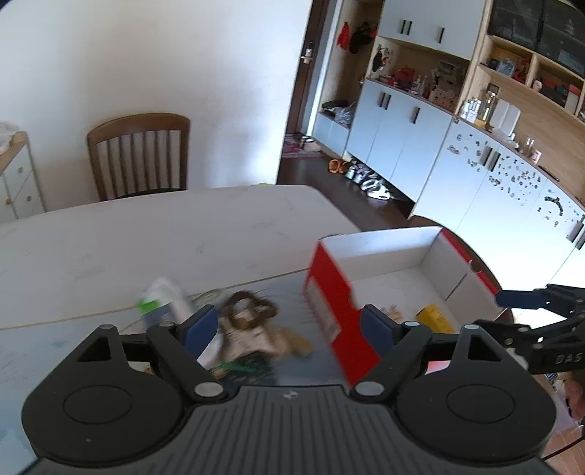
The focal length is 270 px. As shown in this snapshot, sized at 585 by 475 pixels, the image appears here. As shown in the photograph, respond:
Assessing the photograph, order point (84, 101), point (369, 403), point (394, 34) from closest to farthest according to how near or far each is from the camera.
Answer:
point (369, 403) < point (84, 101) < point (394, 34)

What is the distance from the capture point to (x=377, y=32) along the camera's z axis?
1.821 meters

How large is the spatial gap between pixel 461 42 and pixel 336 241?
6.474ft

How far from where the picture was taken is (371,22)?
2123mm

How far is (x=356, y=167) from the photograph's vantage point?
2518 mm

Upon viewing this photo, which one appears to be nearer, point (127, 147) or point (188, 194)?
point (188, 194)

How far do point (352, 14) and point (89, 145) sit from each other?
112.25 inches

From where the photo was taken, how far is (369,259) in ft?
1.507

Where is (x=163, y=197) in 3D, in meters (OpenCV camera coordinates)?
(-0.281, -0.102, 0.557)

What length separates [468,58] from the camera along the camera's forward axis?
1.244 metres

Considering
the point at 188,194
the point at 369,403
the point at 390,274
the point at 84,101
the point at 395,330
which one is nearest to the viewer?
the point at 369,403

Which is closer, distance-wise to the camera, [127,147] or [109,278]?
[109,278]

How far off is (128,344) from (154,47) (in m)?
1.167

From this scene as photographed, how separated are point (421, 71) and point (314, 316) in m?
2.528

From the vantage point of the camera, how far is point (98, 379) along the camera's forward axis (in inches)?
2.05

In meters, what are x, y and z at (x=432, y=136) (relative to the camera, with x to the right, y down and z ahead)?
(1.058, -0.791, 1.730)

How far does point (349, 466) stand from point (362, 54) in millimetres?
3257

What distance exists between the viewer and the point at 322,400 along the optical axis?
0.054 metres

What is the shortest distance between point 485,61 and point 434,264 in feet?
6.166

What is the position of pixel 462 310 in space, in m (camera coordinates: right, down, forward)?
(0.304, 0.118, 0.403)

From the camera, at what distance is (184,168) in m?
1.111

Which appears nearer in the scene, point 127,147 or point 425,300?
point 425,300

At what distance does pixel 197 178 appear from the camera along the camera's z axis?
4.237ft
